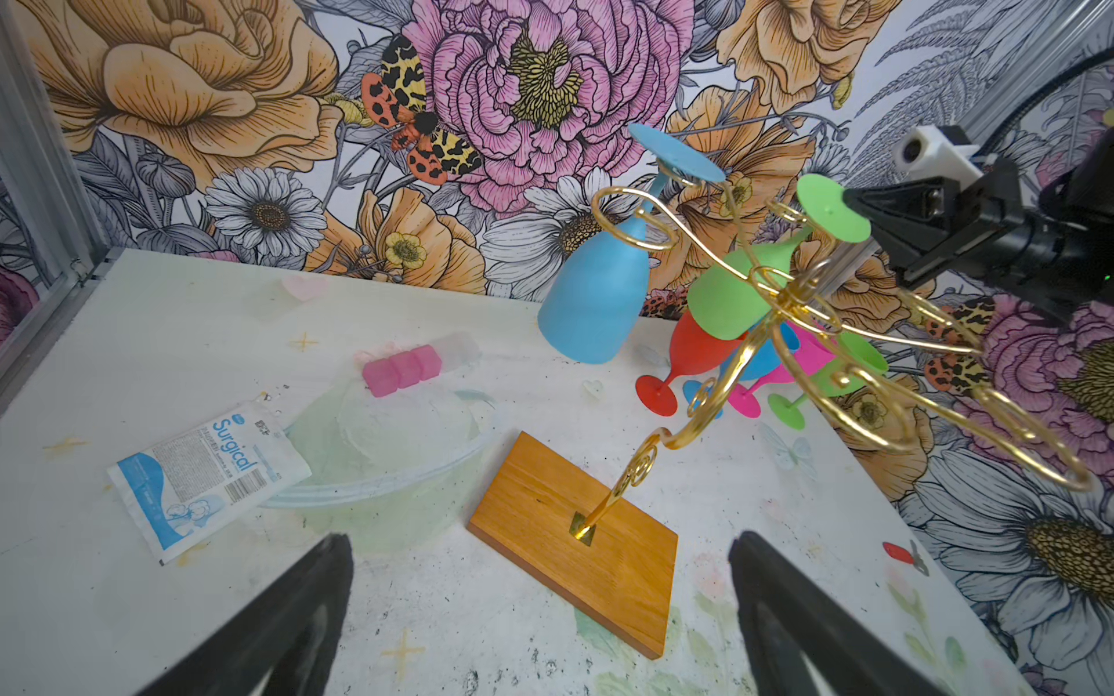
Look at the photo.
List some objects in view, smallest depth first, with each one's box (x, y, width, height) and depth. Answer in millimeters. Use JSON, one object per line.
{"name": "white surgical packet", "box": [108, 401, 203, 163], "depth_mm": 324}
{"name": "red wine glass", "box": [635, 310, 111, 106], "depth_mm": 533}

